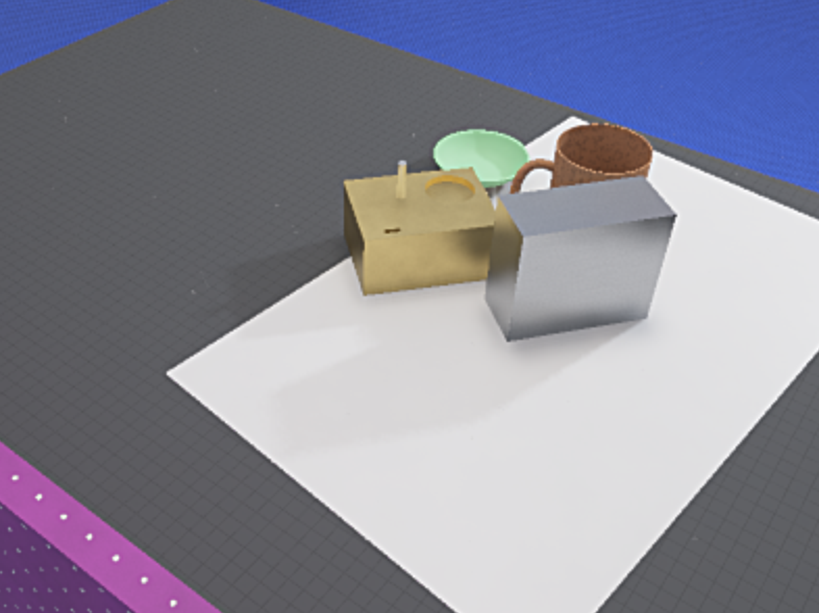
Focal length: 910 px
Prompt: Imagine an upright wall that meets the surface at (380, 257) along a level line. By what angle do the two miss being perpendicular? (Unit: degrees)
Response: 90

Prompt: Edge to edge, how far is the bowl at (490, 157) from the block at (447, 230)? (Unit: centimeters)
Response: 3.8

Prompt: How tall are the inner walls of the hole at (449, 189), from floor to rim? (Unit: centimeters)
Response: 0.7

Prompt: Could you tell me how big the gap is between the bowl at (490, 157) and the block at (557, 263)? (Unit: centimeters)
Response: 15.1

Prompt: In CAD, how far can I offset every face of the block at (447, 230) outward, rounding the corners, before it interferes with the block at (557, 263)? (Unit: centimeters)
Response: 2.5

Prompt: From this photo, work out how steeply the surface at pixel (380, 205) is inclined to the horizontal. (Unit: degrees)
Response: 0

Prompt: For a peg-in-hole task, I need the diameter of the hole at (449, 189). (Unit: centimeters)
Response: 4.9

